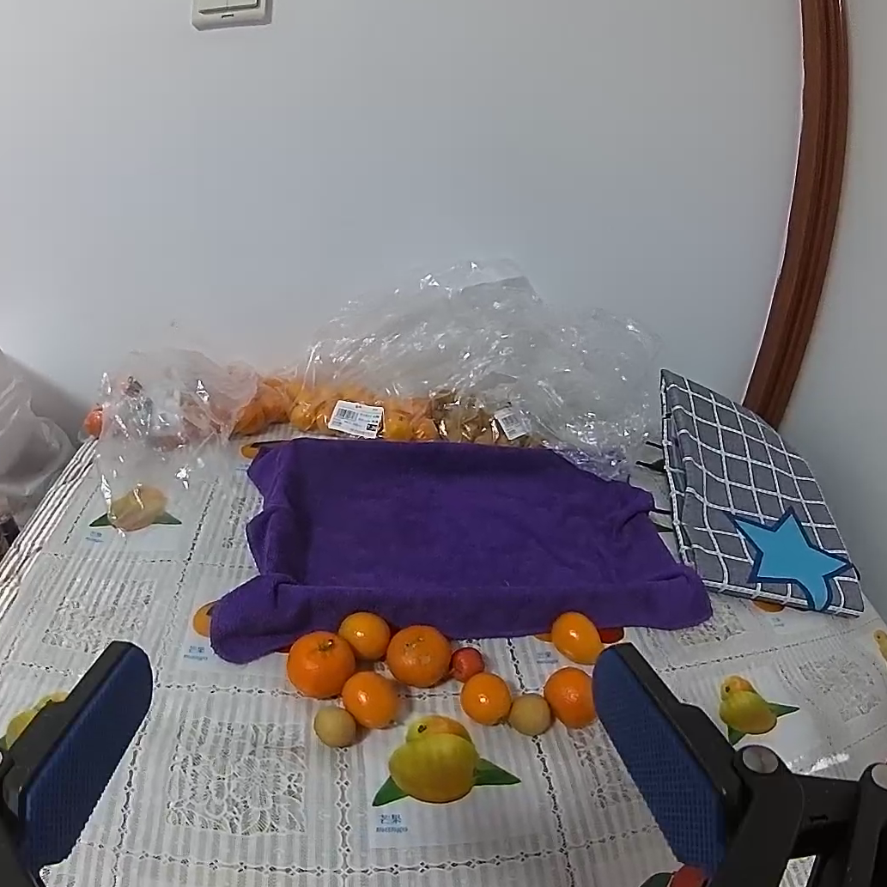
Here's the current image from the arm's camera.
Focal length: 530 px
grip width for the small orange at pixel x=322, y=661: 4 centimetres
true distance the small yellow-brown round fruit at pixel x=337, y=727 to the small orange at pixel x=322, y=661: 4 centimetres
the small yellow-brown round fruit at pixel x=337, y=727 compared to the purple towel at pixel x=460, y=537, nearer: the small yellow-brown round fruit
